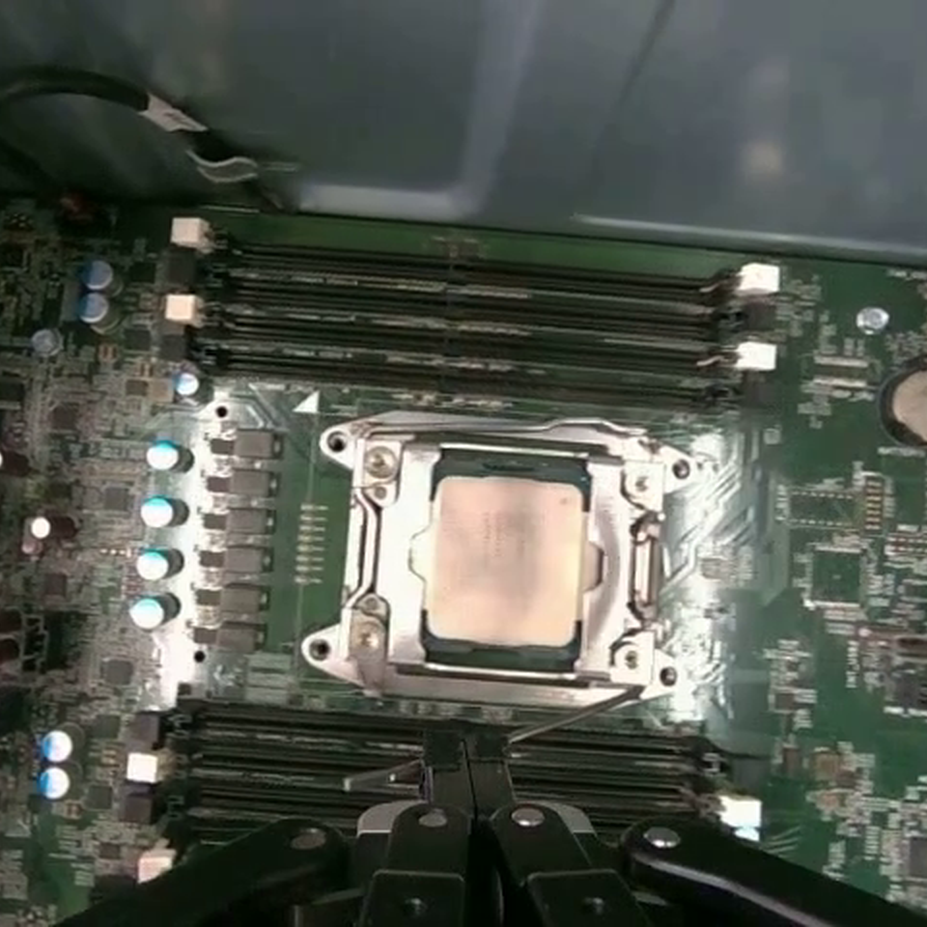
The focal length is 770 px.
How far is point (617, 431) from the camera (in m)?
0.206
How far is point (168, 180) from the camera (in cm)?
20.1
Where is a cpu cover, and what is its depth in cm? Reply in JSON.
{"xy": [383, 506], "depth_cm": 20.4}
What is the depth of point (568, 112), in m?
0.156
